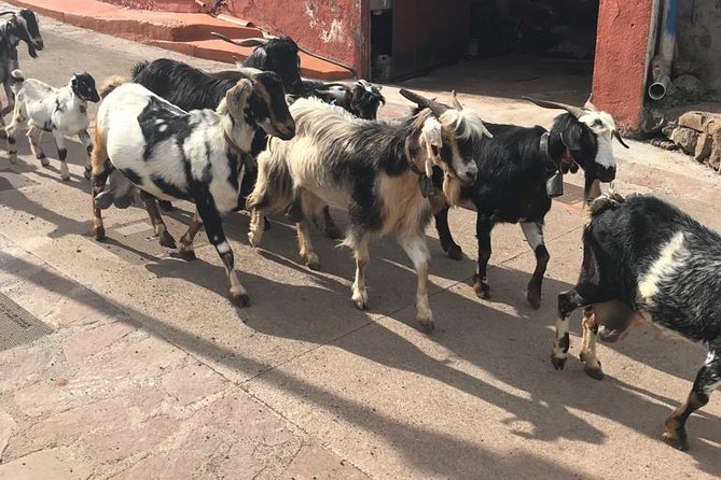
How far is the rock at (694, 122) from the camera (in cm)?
782.4
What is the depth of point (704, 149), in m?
7.711
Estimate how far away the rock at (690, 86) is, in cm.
829.7
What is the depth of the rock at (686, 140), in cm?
793.0
